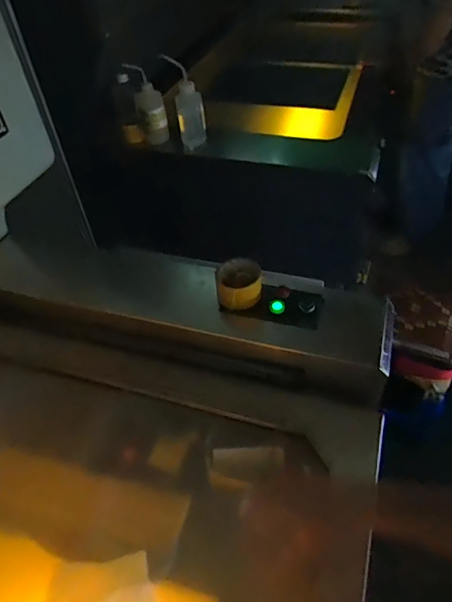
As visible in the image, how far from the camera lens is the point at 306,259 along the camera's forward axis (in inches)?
57.49

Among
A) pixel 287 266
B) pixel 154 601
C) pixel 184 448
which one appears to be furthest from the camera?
pixel 287 266

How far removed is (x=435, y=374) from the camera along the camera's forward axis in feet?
4.392

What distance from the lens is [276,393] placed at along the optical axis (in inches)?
32.10

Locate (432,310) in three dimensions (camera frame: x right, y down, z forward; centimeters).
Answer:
(62.2, 2.9, 133.7)

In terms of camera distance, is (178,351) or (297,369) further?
(178,351)

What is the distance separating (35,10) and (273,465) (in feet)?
5.775

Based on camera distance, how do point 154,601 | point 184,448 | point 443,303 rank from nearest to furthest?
point 154,601, point 184,448, point 443,303

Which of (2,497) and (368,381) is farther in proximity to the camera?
(2,497)

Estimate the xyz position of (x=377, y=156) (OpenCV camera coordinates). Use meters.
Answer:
(0.385, -0.367, 1.117)

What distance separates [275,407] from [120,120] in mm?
1003

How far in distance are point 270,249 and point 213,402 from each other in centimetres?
76.2

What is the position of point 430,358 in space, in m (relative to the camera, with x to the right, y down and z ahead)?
(0.595, 0.166, 1.299)

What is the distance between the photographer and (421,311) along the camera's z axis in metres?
1.332

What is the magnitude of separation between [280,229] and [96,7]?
1030mm

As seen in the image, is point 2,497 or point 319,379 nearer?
point 319,379

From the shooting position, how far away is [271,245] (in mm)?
1514

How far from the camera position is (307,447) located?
0.727m

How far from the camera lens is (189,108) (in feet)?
3.735

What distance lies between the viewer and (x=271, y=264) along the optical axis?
61.28 inches

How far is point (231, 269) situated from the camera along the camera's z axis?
81.5cm

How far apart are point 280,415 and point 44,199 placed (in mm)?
1050

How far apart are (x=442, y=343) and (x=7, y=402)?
3.723 ft
